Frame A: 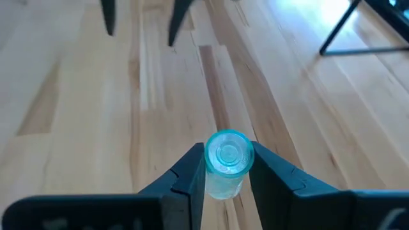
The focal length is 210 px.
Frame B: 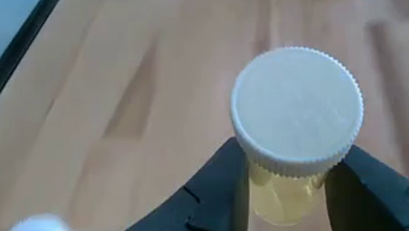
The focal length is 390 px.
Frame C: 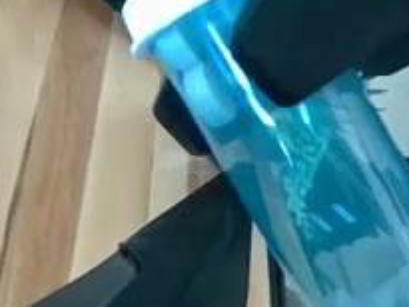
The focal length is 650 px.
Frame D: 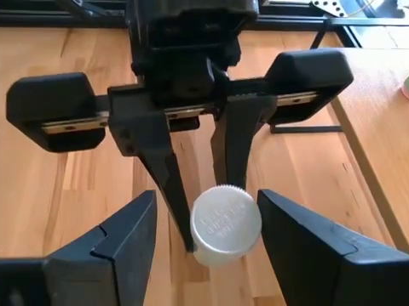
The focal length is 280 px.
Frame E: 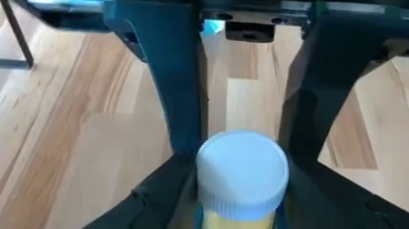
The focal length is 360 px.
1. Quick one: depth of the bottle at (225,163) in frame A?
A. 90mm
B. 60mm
A.
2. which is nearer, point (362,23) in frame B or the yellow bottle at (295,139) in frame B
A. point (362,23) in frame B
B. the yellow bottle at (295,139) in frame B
B.
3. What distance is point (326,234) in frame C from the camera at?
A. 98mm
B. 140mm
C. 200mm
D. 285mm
A.
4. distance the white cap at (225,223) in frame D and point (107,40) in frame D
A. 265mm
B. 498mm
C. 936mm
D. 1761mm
B.
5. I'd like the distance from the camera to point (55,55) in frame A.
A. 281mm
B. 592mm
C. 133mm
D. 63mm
A.
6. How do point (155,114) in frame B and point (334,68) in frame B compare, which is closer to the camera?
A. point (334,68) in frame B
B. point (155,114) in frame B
A.
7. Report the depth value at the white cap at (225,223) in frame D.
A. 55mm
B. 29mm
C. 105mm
C.
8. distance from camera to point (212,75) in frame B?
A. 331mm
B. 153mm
A.
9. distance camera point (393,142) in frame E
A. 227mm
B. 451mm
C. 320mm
C.
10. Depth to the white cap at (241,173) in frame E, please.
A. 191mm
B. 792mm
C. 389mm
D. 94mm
D.
